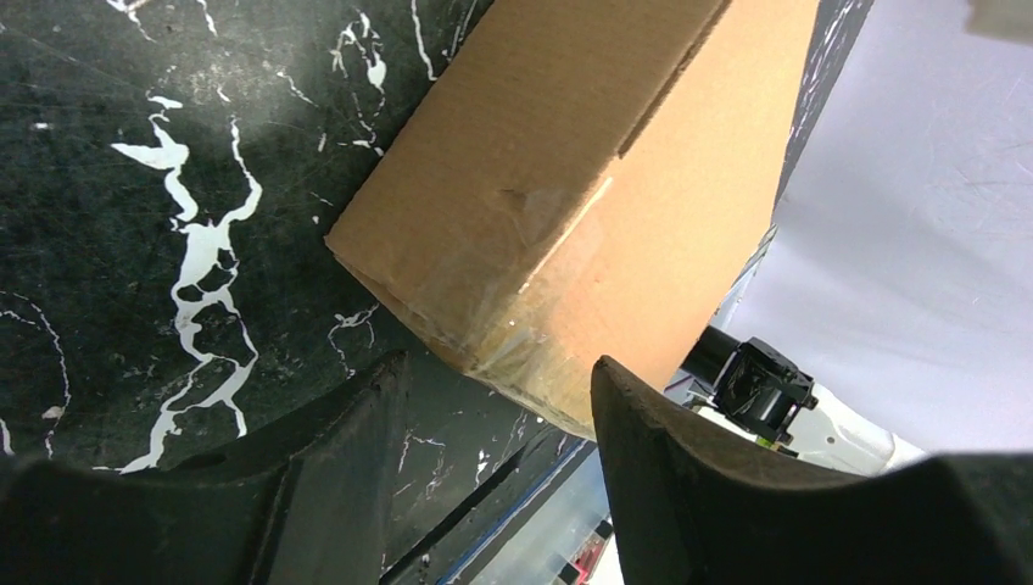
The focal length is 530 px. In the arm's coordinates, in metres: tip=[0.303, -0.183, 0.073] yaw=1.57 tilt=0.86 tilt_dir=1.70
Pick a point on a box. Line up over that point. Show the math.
Box: at (549, 228)
Going straight down, the gripper lands at: (498, 360)
Error right in the image ~ 0.015 m
Error up in the image ~ 0.040 m
Image right, in the arm's axes = (cos(yaw), sin(yaw)) = (cos(1.57), sin(1.57)) = (0.001, 1.000)
Image up, in the arm's axes = (-sin(yaw), cos(yaw)) = (-1.000, 0.001)
Move = error right * image right + error up * image up = 0.015 * (0.001, 1.000) + 0.040 * (-1.000, 0.001) = (-0.040, 0.015) m
Goal = tip + move = (0.303, -0.183) + (-0.040, 0.015) = (0.263, -0.168) m
Distance to move = sqrt((-0.040)**2 + 0.015**2) = 0.043 m
Lined up before moving (within 0.02 m)? 0.043 >= 0.02, so no
